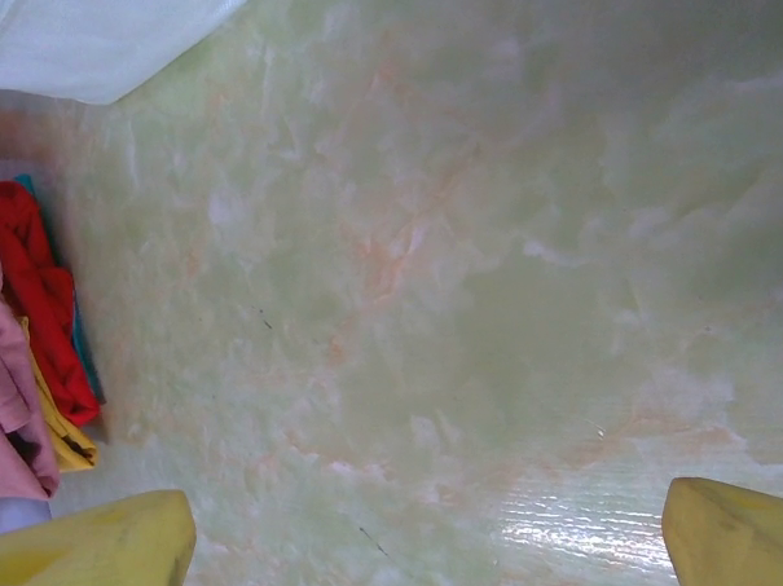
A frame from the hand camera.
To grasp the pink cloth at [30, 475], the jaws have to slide left.
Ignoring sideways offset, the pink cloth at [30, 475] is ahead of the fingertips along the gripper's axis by 219 millimetres.
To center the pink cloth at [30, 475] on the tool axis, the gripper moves 294 millimetres to the left and 197 millimetres down.
